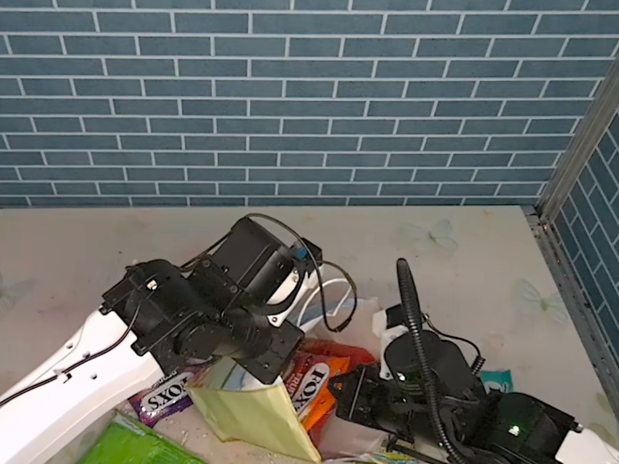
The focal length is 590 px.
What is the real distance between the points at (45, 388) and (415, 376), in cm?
32.7
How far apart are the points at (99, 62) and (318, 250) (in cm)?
60.5
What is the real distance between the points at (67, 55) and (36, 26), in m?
0.066
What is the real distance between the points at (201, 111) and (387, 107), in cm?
34.0
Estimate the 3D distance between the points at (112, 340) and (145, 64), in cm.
69.6
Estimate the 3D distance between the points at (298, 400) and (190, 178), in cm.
59.6
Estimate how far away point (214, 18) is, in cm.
95.2
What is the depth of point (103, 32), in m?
0.972
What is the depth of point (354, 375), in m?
0.662
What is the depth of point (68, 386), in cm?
43.5
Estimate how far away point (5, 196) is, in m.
1.247
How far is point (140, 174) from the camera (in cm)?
121.2
